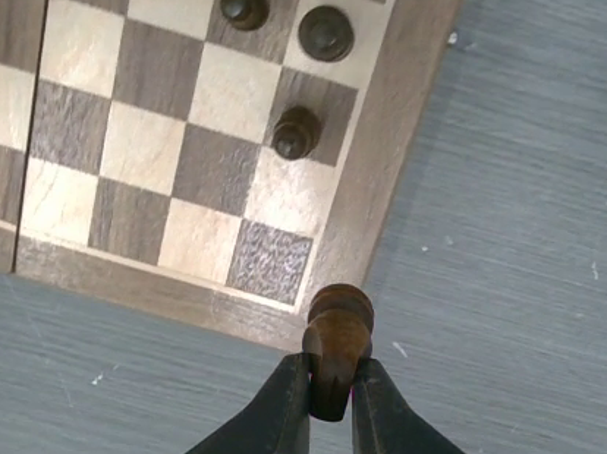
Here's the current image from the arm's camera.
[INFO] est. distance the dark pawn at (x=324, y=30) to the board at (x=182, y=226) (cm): 9.7
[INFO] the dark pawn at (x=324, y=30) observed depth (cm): 21.1
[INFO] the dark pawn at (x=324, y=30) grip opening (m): 0.019
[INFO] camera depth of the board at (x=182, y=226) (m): 0.259
